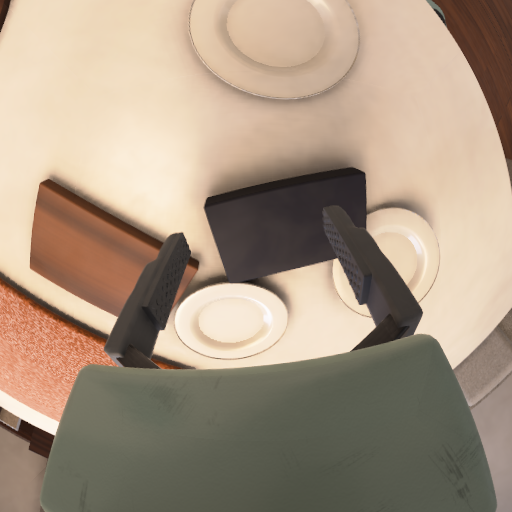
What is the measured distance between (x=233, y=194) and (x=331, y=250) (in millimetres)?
89

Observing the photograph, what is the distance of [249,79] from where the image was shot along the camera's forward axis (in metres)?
0.122

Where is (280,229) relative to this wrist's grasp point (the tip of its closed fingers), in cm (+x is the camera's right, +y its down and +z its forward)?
(1.9, -0.5, 3.6)

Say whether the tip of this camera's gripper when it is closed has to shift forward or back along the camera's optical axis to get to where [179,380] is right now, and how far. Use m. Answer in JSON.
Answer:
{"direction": "back", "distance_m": 0.094}

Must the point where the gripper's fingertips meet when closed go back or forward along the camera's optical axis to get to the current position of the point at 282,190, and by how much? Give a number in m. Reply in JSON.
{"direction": "forward", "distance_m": 0.020}

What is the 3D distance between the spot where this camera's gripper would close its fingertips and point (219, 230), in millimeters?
40

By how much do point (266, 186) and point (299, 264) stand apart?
0.068m

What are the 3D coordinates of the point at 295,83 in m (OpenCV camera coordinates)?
(0.026, -0.115, 0.126)

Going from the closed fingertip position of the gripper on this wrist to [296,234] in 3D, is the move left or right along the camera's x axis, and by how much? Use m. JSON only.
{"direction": "right", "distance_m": 0.031}

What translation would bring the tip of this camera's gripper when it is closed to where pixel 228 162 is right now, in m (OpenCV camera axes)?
(-0.019, -0.054, 0.028)

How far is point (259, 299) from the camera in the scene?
220 millimetres

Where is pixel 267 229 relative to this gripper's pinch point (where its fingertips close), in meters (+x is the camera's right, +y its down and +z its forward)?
(0.010, -0.004, 0.035)

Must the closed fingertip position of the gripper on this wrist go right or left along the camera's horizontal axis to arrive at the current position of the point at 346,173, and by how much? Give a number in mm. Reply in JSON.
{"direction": "right", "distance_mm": 67}

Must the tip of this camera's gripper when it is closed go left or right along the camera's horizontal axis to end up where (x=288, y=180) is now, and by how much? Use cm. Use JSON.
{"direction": "right", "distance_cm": 2.5}

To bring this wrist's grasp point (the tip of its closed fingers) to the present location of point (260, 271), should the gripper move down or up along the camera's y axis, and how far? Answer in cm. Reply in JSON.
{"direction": "down", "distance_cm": 2.7}

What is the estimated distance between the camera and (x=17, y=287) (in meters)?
0.185

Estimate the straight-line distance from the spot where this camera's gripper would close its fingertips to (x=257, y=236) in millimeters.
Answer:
37

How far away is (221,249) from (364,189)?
0.382 ft

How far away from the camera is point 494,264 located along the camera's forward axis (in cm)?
29.2

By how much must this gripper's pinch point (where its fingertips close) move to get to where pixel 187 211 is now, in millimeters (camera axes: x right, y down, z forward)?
(-52, -20, 43)
